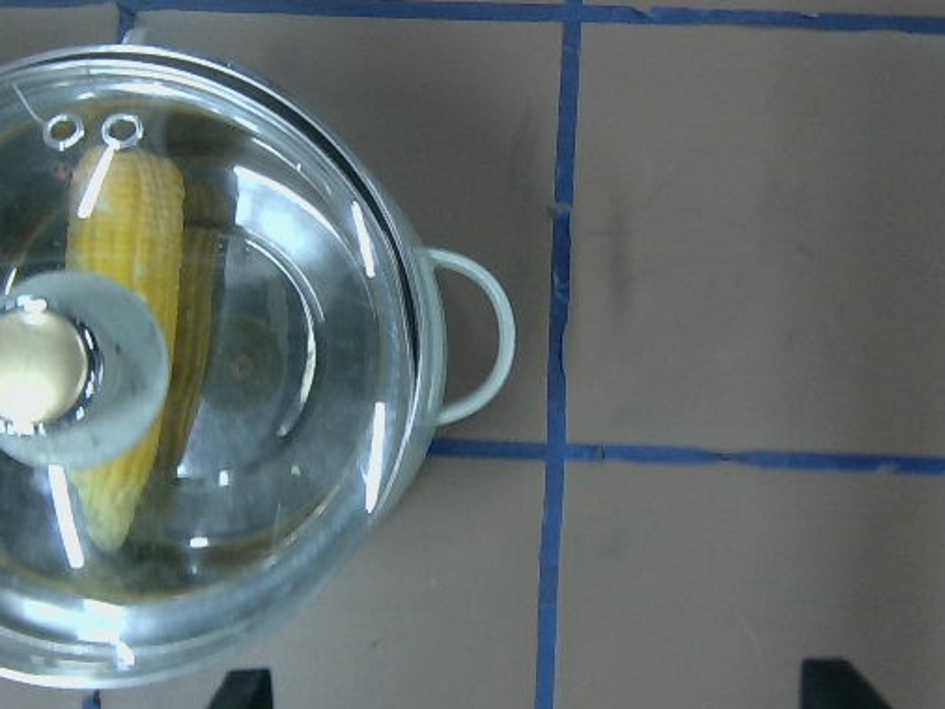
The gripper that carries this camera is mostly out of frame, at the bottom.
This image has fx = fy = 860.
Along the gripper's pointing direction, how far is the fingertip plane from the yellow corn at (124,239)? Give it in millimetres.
Approximately 222 millimetres.
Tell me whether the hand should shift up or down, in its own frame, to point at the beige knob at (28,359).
The gripper should go up.
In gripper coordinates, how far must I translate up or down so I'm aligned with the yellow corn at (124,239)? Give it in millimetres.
Move 94 millimetres up.
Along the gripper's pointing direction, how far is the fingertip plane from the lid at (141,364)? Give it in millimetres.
Approximately 143 millimetres.
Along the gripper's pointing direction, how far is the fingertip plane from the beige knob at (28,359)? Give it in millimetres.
Approximately 120 millimetres.
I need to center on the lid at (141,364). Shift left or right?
Left!
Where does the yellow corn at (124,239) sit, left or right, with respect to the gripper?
It's left for the yellow corn at (124,239).
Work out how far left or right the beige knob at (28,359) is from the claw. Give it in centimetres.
Approximately 15 centimetres to the left.
